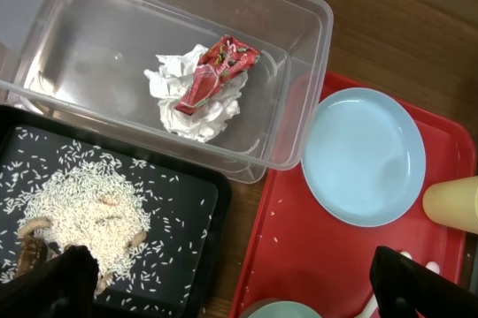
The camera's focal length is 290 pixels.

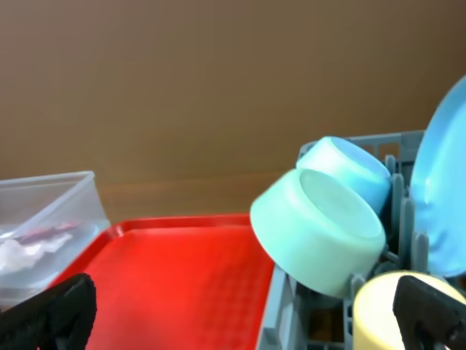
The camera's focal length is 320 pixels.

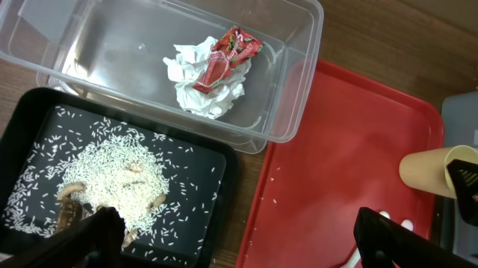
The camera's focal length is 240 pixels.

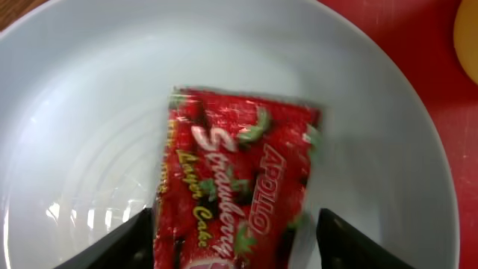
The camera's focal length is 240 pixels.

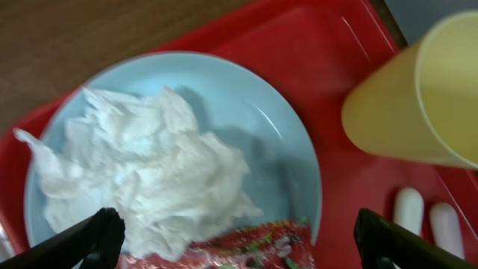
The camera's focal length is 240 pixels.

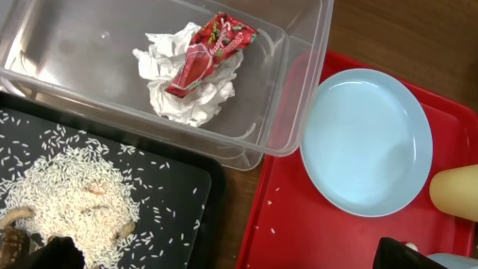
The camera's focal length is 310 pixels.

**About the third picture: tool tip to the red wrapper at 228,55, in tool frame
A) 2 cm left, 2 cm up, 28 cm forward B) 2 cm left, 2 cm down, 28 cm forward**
A

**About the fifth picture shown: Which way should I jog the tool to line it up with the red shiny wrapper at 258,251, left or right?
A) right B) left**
A

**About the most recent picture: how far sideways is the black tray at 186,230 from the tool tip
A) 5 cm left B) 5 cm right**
A

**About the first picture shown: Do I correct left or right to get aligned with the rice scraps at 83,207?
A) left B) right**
A

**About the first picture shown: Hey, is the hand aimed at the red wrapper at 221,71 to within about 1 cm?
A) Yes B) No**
B

